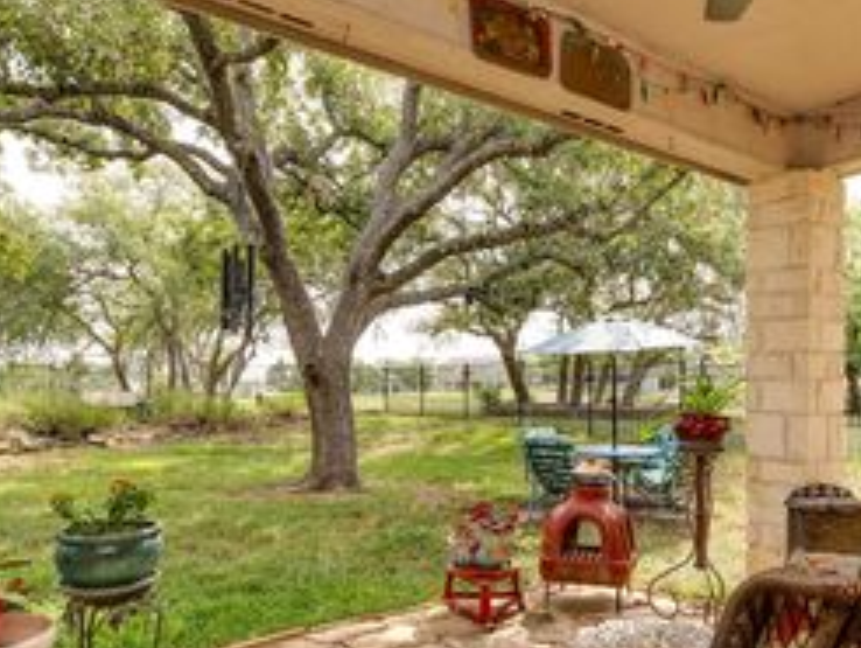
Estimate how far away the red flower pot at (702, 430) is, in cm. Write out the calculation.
Edges: (674, 426), (730, 429)
True size ≈ 28.2 cm
Size in pixels = √((730 − 674)² + (429 − 426)²) = 56 px
Focal length ≈ 720 px
Distance = focal length × true size ÷ size in pixels = 720 × 28.2 ÷ 56 = 362.6 cm
